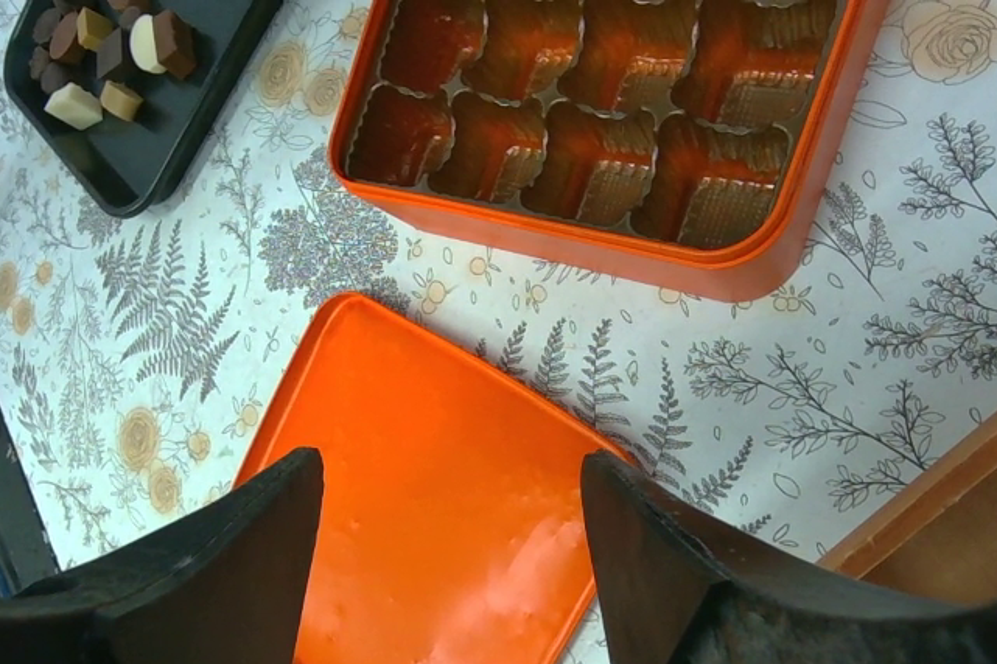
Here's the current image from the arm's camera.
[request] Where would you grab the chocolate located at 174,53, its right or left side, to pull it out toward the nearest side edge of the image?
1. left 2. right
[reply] 1. left
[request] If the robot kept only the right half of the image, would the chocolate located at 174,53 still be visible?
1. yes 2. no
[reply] 2. no
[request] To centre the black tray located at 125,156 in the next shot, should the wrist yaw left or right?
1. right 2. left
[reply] 2. left
